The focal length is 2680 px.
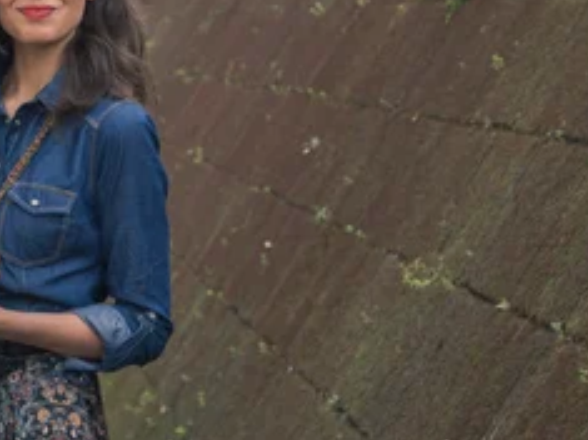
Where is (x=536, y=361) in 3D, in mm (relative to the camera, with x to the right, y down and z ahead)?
(413, 241, 4574)

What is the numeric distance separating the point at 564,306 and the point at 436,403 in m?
0.50

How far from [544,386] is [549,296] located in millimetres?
277

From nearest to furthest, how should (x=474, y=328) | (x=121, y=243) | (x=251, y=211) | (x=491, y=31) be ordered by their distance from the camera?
(x=121, y=243), (x=474, y=328), (x=491, y=31), (x=251, y=211)

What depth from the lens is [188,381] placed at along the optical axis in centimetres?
782

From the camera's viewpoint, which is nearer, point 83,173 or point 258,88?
point 83,173

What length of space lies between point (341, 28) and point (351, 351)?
103 inches

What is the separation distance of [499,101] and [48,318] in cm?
195

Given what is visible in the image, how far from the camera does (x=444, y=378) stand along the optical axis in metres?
5.06

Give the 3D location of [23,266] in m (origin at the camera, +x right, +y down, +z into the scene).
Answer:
(-0.43, 0.07, 4.23)

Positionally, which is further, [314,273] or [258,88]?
[258,88]

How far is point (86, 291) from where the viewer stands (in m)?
4.26

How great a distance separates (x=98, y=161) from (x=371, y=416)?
4.39 feet

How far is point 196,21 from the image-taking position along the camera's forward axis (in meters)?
13.0

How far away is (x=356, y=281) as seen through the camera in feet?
20.3

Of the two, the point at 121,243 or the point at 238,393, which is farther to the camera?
the point at 238,393

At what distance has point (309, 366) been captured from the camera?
6.18 metres

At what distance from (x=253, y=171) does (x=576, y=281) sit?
13.0 ft

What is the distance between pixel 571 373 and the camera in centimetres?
437

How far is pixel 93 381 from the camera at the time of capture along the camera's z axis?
4.27 metres

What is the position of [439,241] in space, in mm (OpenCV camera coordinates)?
(304, 44, 5622)

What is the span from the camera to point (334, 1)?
8.78 meters

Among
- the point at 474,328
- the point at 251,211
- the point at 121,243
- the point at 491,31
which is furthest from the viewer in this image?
the point at 251,211
